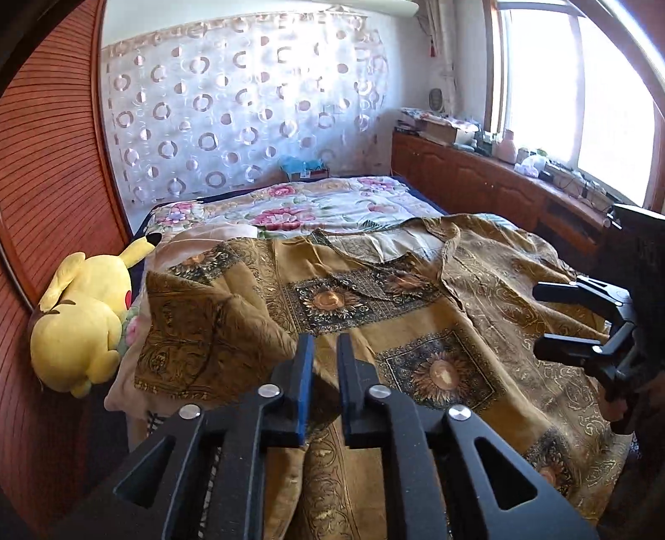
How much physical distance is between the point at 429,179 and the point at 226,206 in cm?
145.2

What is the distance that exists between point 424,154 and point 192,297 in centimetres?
200.6

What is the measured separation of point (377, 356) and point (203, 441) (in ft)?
0.607

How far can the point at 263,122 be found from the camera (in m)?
1.641

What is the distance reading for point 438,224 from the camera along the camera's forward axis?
42.8 centimetres

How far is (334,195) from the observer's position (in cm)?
127.8

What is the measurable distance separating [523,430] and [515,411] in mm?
20

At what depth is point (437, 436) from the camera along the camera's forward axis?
0.061 meters

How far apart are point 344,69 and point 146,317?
211.1 centimetres

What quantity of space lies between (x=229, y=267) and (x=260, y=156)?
5.889 ft

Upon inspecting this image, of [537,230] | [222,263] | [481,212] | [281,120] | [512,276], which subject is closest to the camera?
[222,263]

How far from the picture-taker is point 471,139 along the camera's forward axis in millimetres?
1496

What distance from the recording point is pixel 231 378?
0.160m

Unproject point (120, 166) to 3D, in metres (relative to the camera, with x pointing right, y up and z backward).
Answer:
(-1.548, 0.789, -1.317)

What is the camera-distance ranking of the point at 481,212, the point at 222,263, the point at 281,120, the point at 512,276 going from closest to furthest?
the point at 222,263
the point at 512,276
the point at 481,212
the point at 281,120

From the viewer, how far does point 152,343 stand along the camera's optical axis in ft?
0.571

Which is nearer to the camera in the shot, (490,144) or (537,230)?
(537,230)

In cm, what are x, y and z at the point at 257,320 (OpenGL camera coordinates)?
(-5.0, -3.3, -16.5)

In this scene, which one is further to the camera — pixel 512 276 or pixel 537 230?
pixel 537 230

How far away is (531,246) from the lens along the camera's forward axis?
392 mm

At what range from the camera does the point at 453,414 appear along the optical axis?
63 mm

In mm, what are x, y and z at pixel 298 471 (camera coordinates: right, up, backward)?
(-20, -125, -125)

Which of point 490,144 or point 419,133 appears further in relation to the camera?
point 419,133
